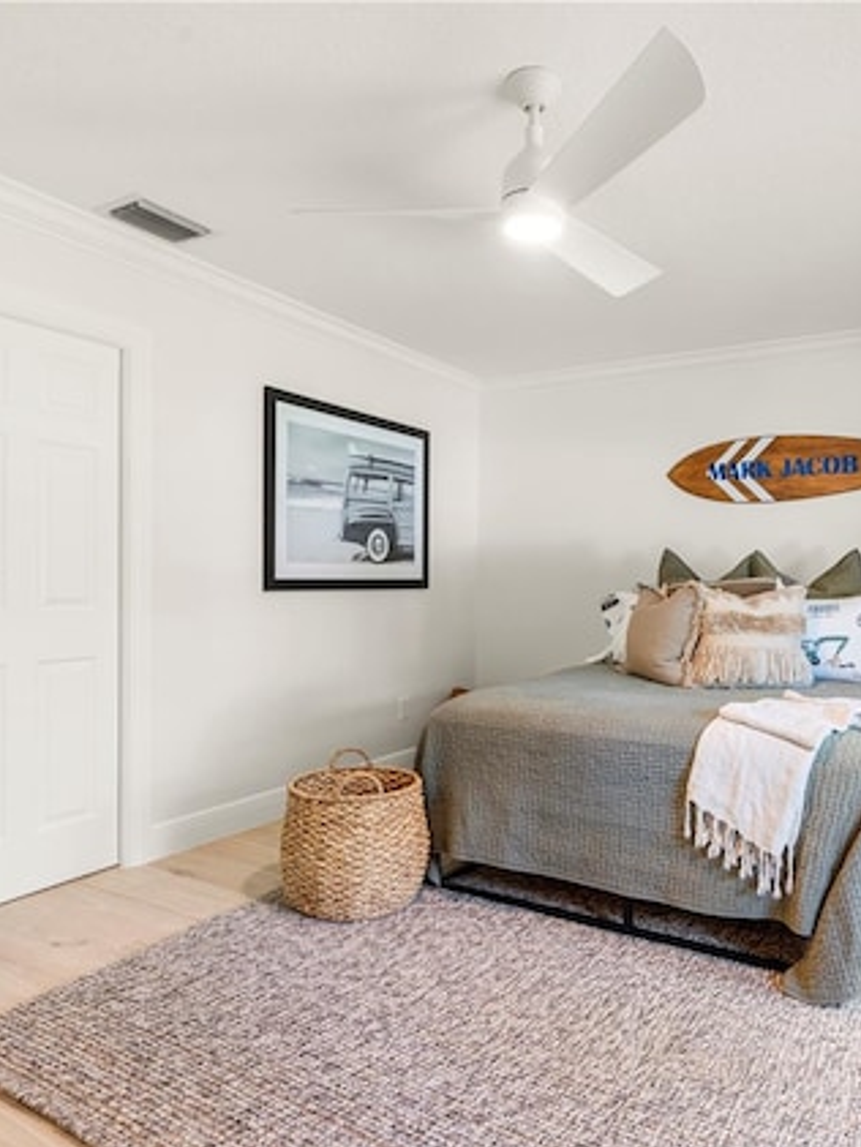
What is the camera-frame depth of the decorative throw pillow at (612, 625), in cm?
383.5
